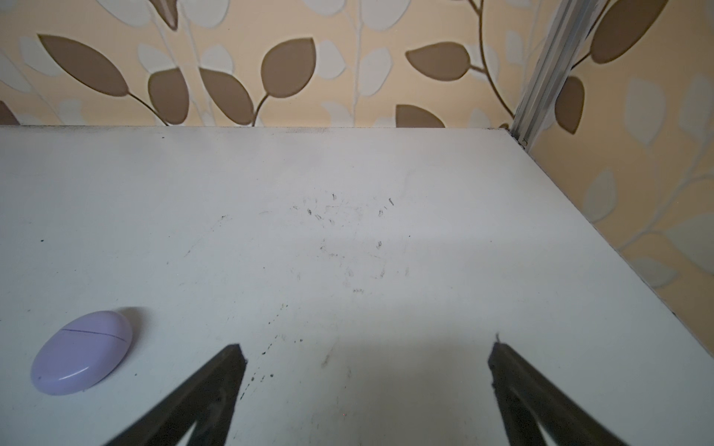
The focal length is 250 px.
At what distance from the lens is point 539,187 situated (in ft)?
1.085

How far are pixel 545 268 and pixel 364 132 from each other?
1.061 ft

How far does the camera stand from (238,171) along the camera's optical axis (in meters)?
0.350

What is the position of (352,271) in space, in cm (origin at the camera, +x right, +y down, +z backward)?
(-1.2, 4.9, -23.5)

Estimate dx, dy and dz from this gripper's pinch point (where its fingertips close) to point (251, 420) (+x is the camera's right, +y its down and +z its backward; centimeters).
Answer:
(-7.1, 6.9, -6.2)

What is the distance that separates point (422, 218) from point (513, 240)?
9.6 centimetres

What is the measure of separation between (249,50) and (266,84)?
0.050 meters

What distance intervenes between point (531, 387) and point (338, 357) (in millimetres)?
139

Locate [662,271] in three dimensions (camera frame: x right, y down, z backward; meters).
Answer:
(0.325, 0.057, -0.274)

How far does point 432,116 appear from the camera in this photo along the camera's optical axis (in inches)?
18.71

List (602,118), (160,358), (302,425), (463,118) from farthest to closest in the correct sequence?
1. (463,118)
2. (602,118)
3. (160,358)
4. (302,425)

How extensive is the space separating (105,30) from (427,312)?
60.2 cm

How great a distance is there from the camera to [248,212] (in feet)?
0.954

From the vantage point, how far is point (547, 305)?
213mm

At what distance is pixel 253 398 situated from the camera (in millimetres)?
164

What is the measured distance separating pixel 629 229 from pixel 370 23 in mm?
440

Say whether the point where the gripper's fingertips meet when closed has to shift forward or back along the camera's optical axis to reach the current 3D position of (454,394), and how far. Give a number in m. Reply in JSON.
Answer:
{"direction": "forward", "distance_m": 0.073}

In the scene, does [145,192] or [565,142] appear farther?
[565,142]

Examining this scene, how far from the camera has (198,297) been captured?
214mm

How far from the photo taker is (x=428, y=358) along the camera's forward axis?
0.182 m

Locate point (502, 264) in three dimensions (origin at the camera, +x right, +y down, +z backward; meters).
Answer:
(0.132, 0.043, -0.242)

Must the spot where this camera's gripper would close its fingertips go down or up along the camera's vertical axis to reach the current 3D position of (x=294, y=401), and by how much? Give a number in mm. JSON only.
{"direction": "down", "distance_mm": 63}

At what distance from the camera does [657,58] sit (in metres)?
0.281

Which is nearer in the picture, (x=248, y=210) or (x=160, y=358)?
(x=160, y=358)

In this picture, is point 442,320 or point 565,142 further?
point 565,142

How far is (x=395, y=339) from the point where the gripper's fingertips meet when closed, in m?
0.107

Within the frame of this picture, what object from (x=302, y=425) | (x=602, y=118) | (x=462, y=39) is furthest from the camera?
(x=462, y=39)
